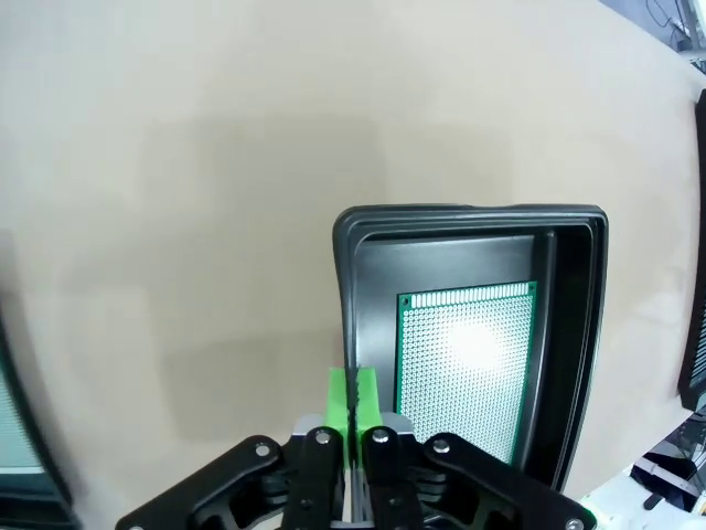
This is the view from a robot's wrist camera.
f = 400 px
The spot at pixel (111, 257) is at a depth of 19.8 centimeters.
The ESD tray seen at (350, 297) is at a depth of 12.6 centimeters.
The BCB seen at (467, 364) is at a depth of 17.0 centimeters.
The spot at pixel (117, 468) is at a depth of 21.1 centimeters.
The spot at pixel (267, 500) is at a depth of 9.0 centimeters.
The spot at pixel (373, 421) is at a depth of 11.5 centimeters.
